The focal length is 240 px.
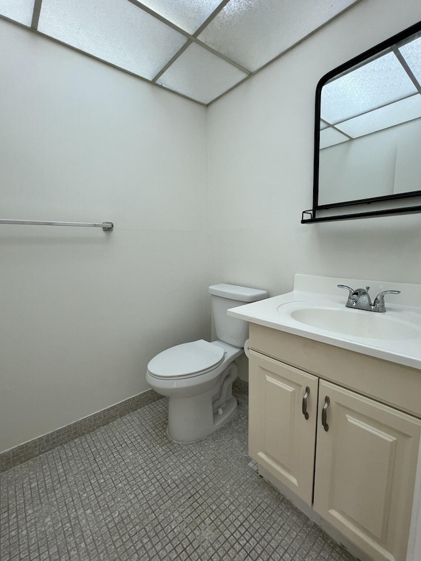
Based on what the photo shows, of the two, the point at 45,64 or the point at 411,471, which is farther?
the point at 45,64

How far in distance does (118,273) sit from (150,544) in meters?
1.25

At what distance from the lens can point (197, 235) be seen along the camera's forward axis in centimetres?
188

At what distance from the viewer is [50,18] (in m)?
1.09

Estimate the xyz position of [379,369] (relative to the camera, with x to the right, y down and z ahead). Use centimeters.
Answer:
(48, 25, 69)

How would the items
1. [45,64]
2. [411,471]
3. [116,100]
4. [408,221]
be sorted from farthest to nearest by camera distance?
[116,100] → [45,64] → [408,221] → [411,471]

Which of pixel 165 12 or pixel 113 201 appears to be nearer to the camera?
pixel 165 12

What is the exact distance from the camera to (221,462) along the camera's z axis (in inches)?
49.6

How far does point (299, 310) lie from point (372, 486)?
610 mm

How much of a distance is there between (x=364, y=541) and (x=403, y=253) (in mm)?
1033

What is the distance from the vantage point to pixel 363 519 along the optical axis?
77cm

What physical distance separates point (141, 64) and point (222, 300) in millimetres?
1464

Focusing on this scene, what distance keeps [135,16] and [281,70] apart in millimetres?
772

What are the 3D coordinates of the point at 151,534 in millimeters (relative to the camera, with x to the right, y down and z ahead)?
(-231, 996, 955)

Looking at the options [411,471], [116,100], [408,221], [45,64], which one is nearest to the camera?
[411,471]

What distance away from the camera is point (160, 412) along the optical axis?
1.66 meters

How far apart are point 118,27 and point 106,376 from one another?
186 cm

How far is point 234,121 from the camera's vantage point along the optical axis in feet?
5.39

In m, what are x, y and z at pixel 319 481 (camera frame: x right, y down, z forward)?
(0.39, 0.72, 0.87)

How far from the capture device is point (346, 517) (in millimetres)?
820

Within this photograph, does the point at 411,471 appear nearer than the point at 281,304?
Yes

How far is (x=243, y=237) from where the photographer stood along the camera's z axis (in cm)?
169

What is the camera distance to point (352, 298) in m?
1.08
